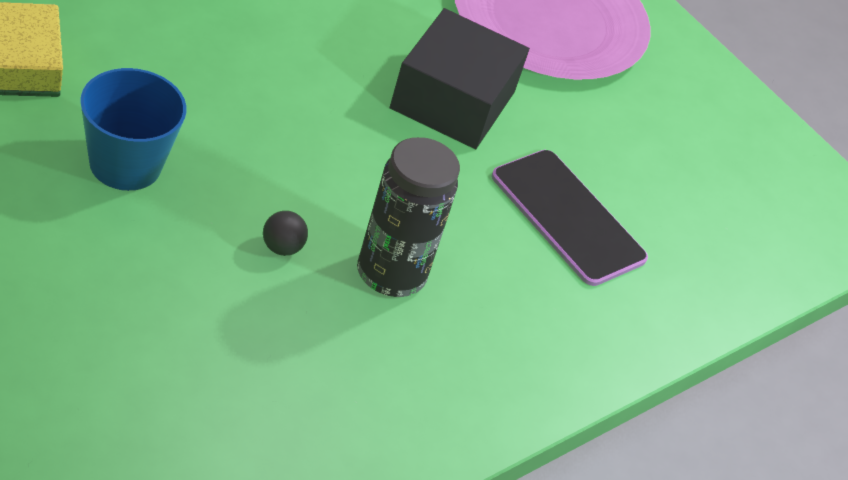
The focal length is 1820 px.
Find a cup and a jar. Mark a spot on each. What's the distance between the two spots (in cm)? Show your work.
Cup: at (133, 117), depth ≈ 164.2 cm
Jar: at (408, 216), depth ≈ 152.1 cm
Gap across the image ≈ 26.5 cm
Depth gap = 164.2 − 152.1 = 12.1 cm
Straight-line distance = √(gap across the image² + depth gap²) = √(26.5² + 12.1²) = 29.1 cm
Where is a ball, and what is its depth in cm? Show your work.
Pixel: (285, 233)
Opposite edges: (285, 210), (285, 255)
Size in pixels = 255 − 210 = 45 px
Physical size ≈ 3.9 cm
Distance from the camera = focal length × physical size ÷ size in pixels = 1820 × 3.9 ÷ 45 = 157.7 cm
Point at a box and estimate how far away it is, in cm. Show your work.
Pixel: (459, 78)
Opposite edges: (433, 129), (482, 26)
Size in pixels = √((482 − 433)² + (129 − 26)²) = 114 px
Physical size ≈ 11.5 cm
Distance from the camera = focal length × physical size ÷ size in pixels = 1820 × 11.5 ÷ 114 = 183.6 cm
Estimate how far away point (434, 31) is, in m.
1.762
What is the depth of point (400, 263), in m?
1.562
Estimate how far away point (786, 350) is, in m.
2.528
